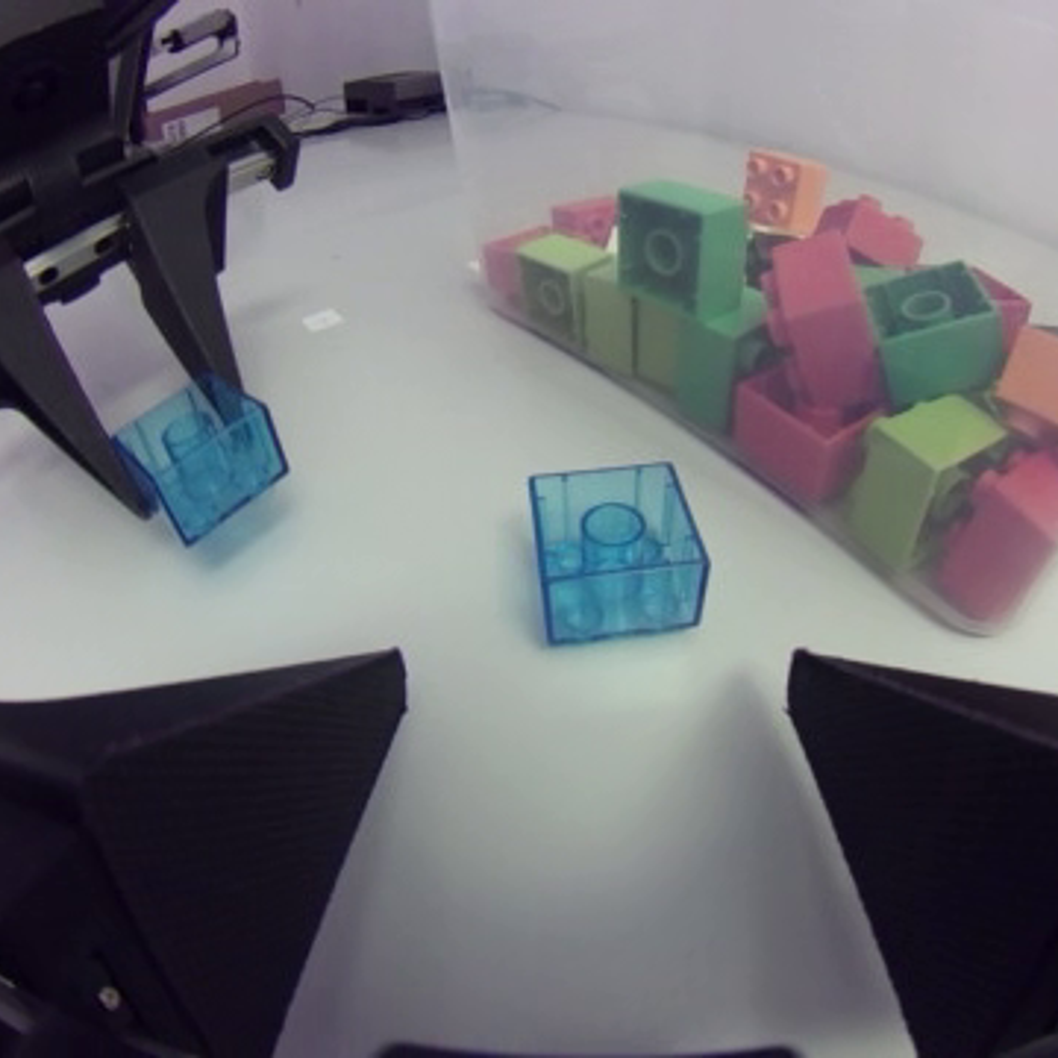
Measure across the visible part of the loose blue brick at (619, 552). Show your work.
Real size ≈ 3.5 cm
Opposite edges: (609, 469), (630, 635)
Size in the image = √((630 - 609)² + (635 - 469)²) = 167 px
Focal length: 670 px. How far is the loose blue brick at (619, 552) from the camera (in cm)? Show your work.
Distance = focal length × real size / size in the image = 670 × 3.5 / 167 = 14.0 cm
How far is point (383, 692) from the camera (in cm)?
10.2
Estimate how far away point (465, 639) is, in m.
0.137
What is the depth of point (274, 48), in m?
1.549
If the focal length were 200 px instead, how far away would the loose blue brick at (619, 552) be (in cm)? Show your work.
Distance = focal length × real size / size in the image = 200 × 3.5 / 167 = 4.2 cm
